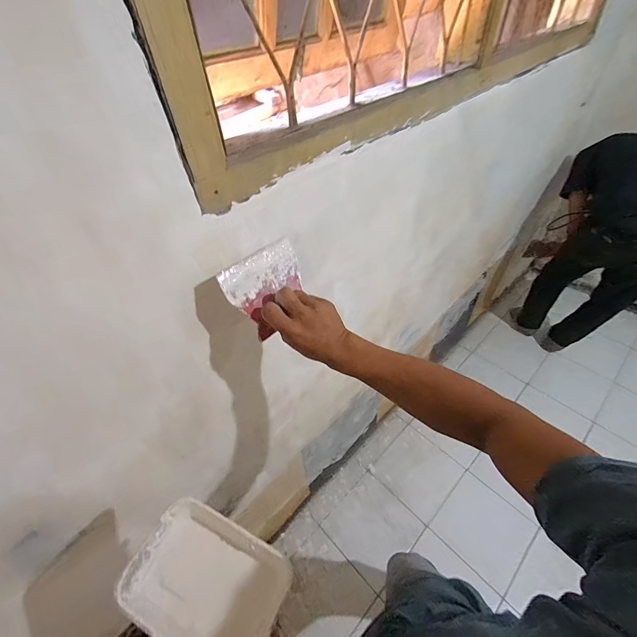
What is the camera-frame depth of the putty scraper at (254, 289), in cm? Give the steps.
Edge pixels: (225, 298), (297, 258)
Physical size across the view ≈ 11.3 cm
Apparent size = √((297 - 225)² + (298 - 258)²) = 82 px
Focal length ≈ 330 px
Depth = focal length × physical size / apparent size = 330 × 11.3 / 82 = 45.5 cm
